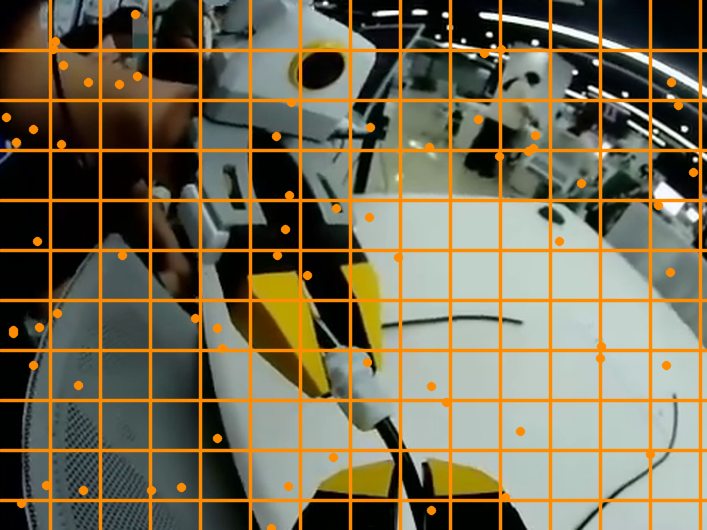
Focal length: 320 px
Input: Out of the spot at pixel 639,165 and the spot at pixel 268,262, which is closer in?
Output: the spot at pixel 268,262
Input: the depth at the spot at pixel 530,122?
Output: 2.894 meters
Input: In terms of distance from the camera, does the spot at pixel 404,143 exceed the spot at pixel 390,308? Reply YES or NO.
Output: YES
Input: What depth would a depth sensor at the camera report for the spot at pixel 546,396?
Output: 0.336 meters
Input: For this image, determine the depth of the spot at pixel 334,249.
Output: 0.133 meters
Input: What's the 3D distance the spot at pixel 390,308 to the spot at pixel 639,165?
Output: 5.631 meters
